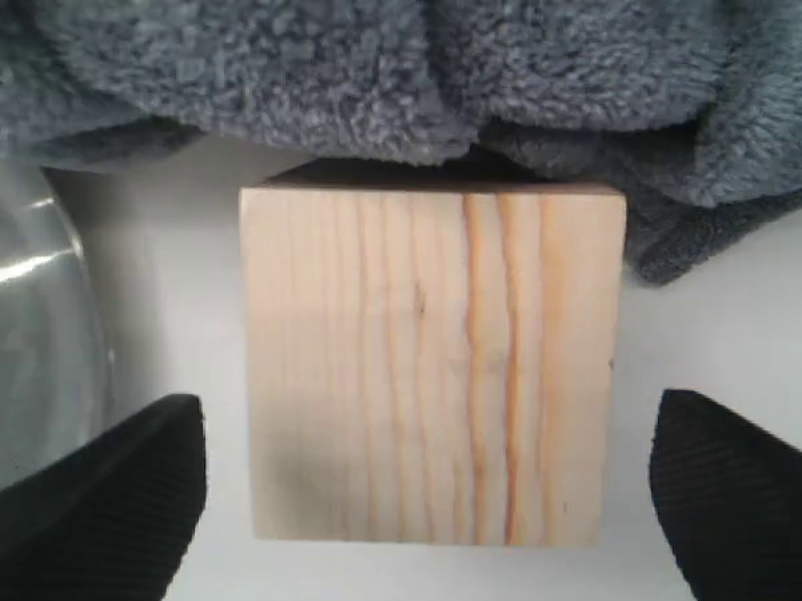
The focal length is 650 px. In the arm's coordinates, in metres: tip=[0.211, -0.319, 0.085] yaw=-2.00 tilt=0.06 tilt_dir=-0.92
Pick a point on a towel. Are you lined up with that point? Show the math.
Towel: at (427, 80)
Spot straight below the gripper: (429, 408)
Error right in the image ≈ -0.002 m
Error up in the image ≈ 0.067 m
Image right, in the arm's axes = (cos(yaw), sin(yaw)) = (cos(-2.00), sin(-2.00)) = (-0.416, -0.909)
Image up, in the arm's axes = (-sin(yaw), cos(yaw)) = (0.909, -0.416)
Move = error right × image right + error up × image up = -0.002 × (-0.416, -0.909) + 0.067 × (0.909, -0.416) = (0.062, -0.026) m
Target = tip + move = (0.211, -0.319) + (0.062, -0.026) = (0.273, -0.345) m
Distance to move = √(0.062² + (-0.026)²) = 0.067 m
Lined up (within 0.02 m)? 0.067 ≥ 0.02, so no
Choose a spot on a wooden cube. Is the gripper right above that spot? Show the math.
Wooden cube: at (434, 367)
Spot straight below the gripper: (429, 408)
Error right in the image ≈ 0.000 m
Error up in the image ≈ 0.009 m
Image right, in the arm's axes = (cos(yaw), sin(yaw)) = (cos(-2.00), sin(-2.00)) = (-0.416, -0.909)
Image up, in the arm's axes = (-sin(yaw), cos(yaw)) = (0.909, -0.416)
Move = error right × image right + error up × image up = 0.000 × (-0.416, -0.909) + 0.009 × (0.909, -0.416) = (0.008, -0.004) m
Target = tip + move = (0.211, -0.319) + (0.008, -0.004) = (0.219, -0.323) m
Distance to move = √(0.008² + (-0.004)²) = 0.009 m
Lined up (within 0.02 m)? 0.009 < 0.02, so yes
